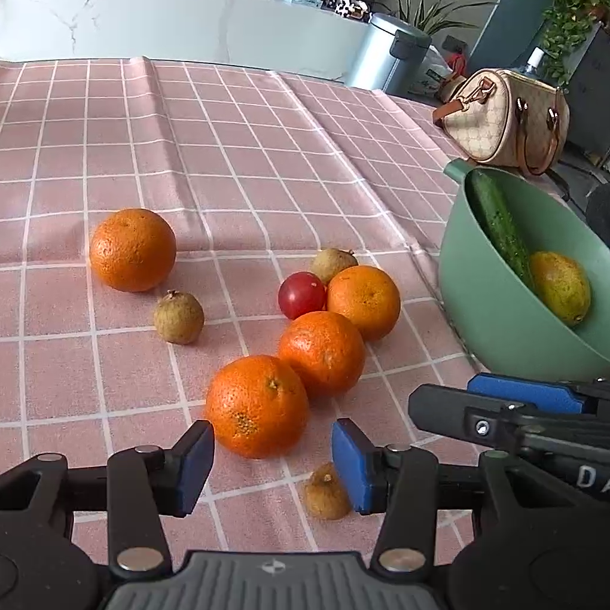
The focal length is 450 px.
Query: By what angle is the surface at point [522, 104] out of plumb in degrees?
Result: 37
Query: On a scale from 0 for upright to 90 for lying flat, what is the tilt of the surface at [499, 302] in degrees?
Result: 15
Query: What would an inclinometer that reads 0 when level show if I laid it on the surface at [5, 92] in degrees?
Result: 0
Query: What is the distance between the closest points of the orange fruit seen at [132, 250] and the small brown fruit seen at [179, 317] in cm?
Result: 1.3
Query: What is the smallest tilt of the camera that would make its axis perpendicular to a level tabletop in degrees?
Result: 45
